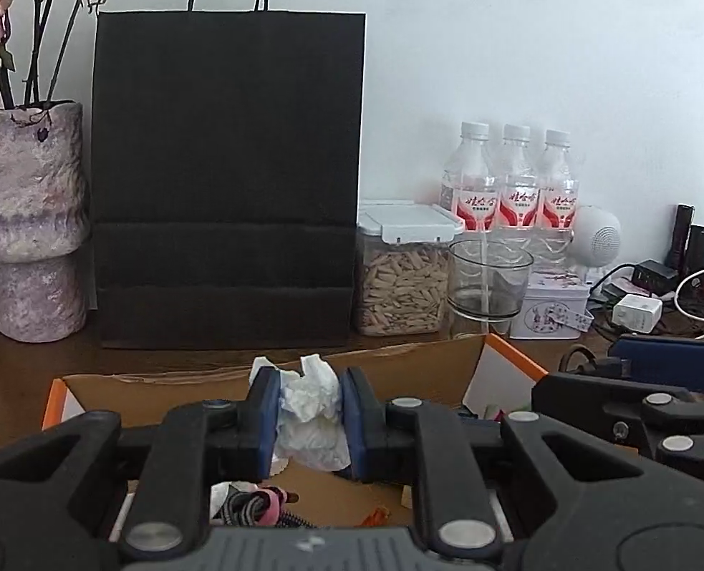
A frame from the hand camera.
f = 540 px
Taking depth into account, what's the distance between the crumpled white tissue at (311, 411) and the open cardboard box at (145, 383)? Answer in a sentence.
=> The distance separating the crumpled white tissue at (311, 411) and the open cardboard box at (145, 383) is roughly 24.1 cm.
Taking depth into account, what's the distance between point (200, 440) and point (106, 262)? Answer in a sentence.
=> The distance separating point (200, 440) and point (106, 262) is roughly 44.2 cm.
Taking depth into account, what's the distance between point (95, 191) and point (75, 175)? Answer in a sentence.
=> The distance separating point (95, 191) and point (75, 175) is roughly 3.9 cm.
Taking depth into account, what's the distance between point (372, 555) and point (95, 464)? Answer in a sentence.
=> The distance separating point (372, 555) and point (95, 464) is roughly 4.7 cm.
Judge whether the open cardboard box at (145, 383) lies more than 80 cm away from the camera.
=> no
